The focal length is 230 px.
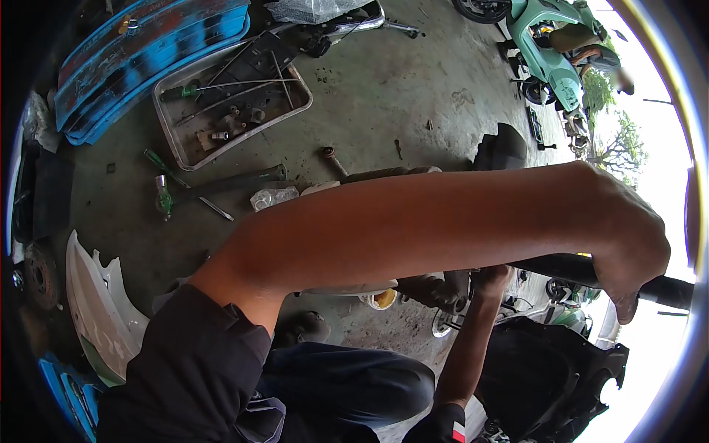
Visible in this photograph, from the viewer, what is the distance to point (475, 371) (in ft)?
1.01

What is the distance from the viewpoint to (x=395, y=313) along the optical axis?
32.77 inches

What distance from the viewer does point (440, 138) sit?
0.91 metres

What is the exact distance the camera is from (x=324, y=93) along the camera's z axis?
61.6 centimetres

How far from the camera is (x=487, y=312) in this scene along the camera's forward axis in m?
0.31

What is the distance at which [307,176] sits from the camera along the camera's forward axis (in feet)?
2.02

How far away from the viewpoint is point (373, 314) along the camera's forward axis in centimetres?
77.7

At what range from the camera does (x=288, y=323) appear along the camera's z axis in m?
0.59

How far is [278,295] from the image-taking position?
154mm
